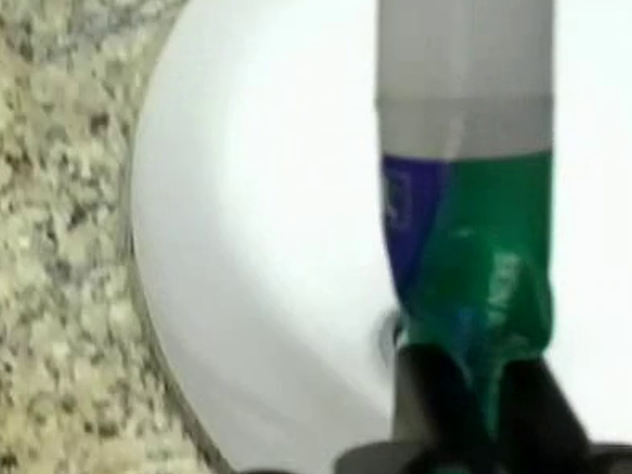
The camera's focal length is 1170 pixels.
Along the viewing direction, how far away is the point at (380,461)? Answer in a sentence.
The point at (380,461) lies at roughly 5.5 in from the camera.
What is the distance between the point at (506,178) and the point at (29,378), measured point to point? Answer in a sentence.
The real-world distance between the point at (506,178) and the point at (29,378) is approximately 14.1 in.
Could you check which is nearer to the camera, the point at (629,457) or the point at (100,157)? Answer in a sentence.
Out of the point at (629,457) and the point at (100,157), closest to the camera is the point at (629,457).
Determine whether the point at (112,393) is positioned at a distance of less than 40 in from the camera. True or false?
True.
the point at (29,378) further from lens than the point at (506,178)
True or false?
True.
Camera-to-point at (47,308) range? Answer in a sentence.
The estimated depth of the point at (47,308) from the camera is 18.3 in.
what's the real distance the point at (380,461) to the point at (629,457)
Answer in a sentence.
The Euclidean distance from the point at (380,461) to the point at (629,457) measures 1.1 in.
